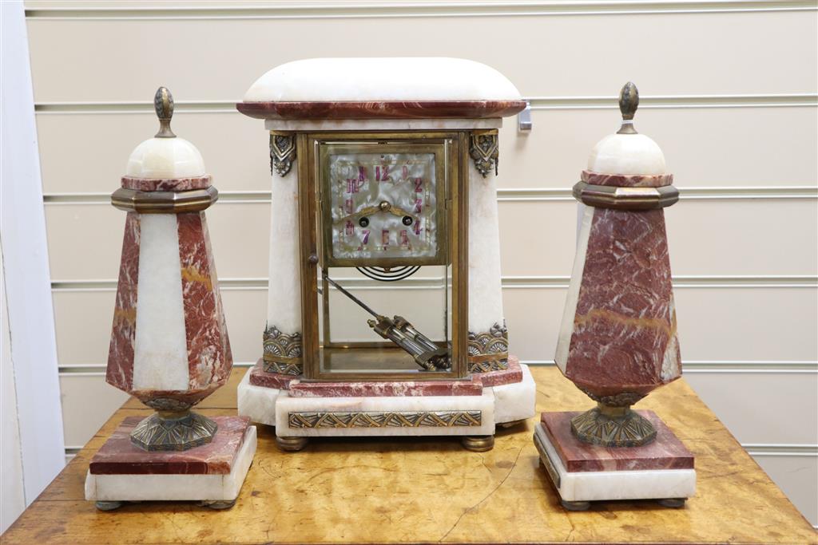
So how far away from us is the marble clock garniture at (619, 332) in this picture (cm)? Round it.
Approximately 106 centimeters.
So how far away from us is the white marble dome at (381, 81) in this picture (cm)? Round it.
Approximately 113 centimeters.
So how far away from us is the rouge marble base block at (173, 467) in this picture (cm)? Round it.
Approximately 106 centimeters.
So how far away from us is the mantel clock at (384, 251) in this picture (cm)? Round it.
Approximately 117 centimeters.
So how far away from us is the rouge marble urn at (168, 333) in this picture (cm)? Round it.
Approximately 106 centimeters.
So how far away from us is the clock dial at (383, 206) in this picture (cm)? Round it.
Approximately 116 centimeters.
